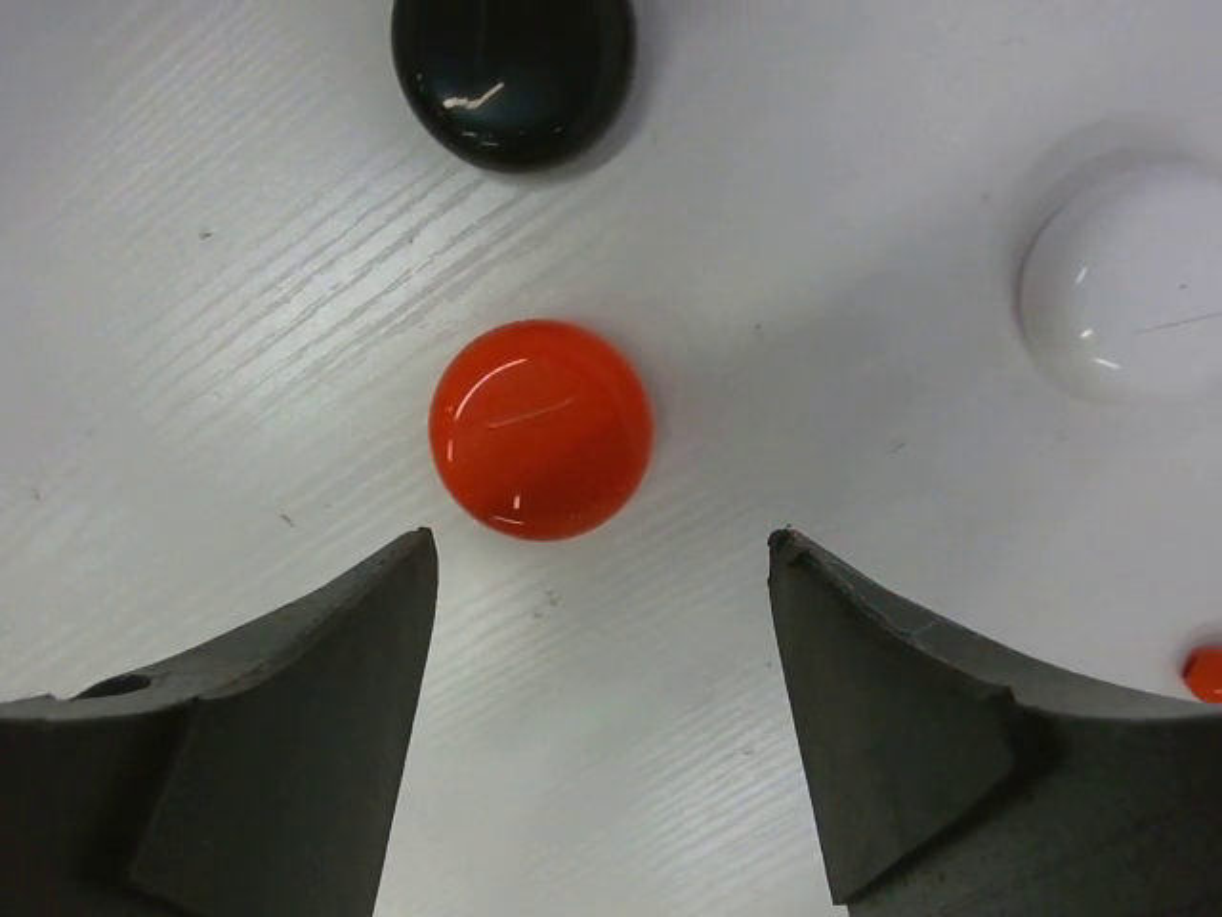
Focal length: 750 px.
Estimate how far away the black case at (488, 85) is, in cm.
14.7
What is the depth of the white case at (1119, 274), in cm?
15.5
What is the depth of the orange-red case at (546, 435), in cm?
16.1
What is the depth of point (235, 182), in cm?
16.5
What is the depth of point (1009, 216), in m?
0.17
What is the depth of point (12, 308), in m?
0.17
